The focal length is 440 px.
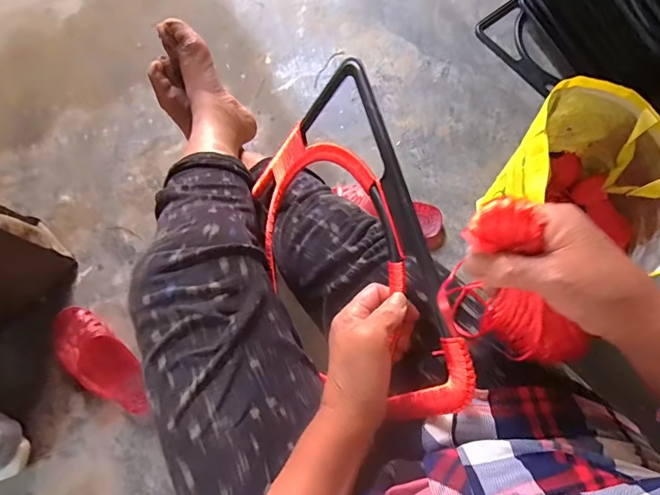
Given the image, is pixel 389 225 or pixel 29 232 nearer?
pixel 389 225

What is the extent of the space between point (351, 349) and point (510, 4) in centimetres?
90.6

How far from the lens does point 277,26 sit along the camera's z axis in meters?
0.973

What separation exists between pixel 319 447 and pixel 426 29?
2.902ft

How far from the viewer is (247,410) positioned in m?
0.373

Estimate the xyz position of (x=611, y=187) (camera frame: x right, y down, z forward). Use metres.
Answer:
(0.432, -0.093, 0.643)

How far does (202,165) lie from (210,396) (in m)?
0.326

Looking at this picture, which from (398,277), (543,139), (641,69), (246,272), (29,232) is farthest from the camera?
(29,232)

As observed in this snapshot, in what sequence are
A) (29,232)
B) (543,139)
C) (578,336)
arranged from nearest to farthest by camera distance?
(578,336), (543,139), (29,232)

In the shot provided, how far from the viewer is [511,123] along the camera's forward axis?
2.812 feet

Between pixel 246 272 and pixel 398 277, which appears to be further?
pixel 246 272

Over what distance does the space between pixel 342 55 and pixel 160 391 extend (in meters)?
0.774

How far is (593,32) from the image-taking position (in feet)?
2.455

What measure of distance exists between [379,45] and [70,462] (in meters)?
0.925

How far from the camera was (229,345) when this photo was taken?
400 millimetres

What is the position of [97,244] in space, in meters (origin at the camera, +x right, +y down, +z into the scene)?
(-0.425, -0.005, 0.858)

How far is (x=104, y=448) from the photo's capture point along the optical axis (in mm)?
737

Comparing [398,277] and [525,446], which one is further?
[398,277]

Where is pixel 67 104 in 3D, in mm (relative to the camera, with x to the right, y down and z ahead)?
(-523, -286, 939)

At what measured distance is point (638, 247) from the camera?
0.617 m

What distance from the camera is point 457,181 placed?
0.829 m

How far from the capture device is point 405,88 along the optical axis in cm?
88.3

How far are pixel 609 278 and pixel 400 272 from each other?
162 millimetres
